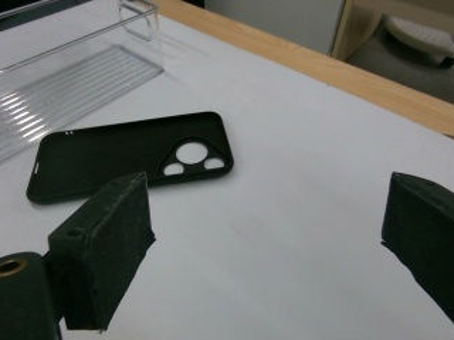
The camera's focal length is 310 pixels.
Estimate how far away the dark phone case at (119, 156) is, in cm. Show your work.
Actual size ≈ 16.9 cm
Edge pixels: (33, 170), (227, 140)
Size in pixels = √((227 - 33)² + (170 - 140)²) = 196 px
Distance from the camera = focal length · actual size / size in pixels = 310 · 16.9 / 196 = 26.7 cm
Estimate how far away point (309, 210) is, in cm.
24.6
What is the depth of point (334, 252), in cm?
22.3
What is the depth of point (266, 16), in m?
1.519
